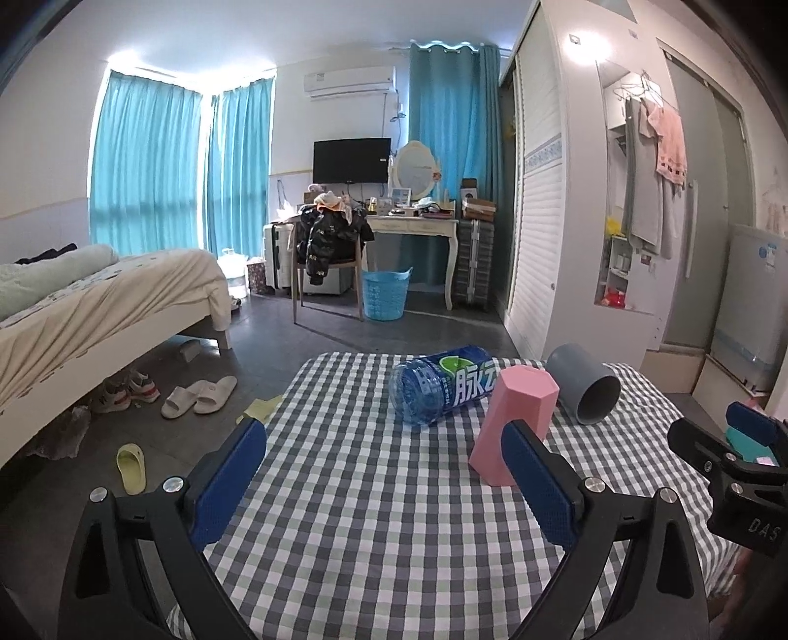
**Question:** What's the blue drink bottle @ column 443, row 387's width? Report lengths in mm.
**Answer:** Approximately 62 mm.

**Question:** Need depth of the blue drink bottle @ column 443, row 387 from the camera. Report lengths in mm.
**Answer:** Somewhere near 290 mm.

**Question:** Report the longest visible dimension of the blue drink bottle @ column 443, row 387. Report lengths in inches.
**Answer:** Maybe 4.9 in.

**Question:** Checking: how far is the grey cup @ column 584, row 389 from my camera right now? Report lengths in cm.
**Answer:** Roughly 28.4 cm from the viewpoint.

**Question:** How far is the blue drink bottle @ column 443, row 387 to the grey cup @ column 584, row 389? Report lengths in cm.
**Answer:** Around 16.8 cm.

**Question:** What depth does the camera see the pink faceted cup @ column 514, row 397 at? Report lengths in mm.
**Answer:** Depth: 212 mm.

